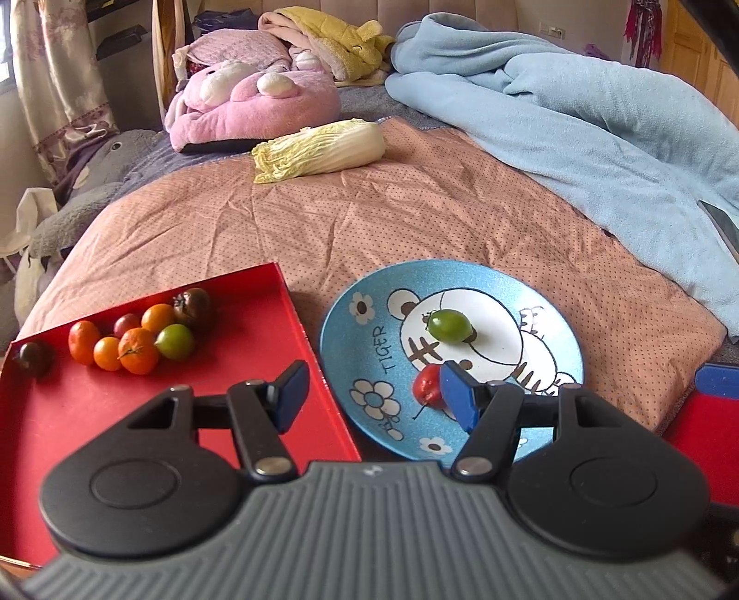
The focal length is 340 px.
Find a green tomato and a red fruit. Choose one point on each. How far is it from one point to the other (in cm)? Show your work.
Green tomato: at (175, 342), depth ≈ 24.3 cm
Red fruit: at (427, 388), depth ≈ 22.0 cm
Difference across the image ≈ 19.8 cm
Depth difference = 24.3 − 22.0 = 2.3 cm
Straight-line distance = √(difference across the image² + depth difference²) = √(19.8² + 2.3²) = 19.9 cm
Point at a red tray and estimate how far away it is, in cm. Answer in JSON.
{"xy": [250, 345], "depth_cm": 27.3}
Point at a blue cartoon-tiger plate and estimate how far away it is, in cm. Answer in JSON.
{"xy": [375, 340], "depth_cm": 28.3}
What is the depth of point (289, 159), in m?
0.49
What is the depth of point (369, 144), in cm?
49.9
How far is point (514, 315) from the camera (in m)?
0.30
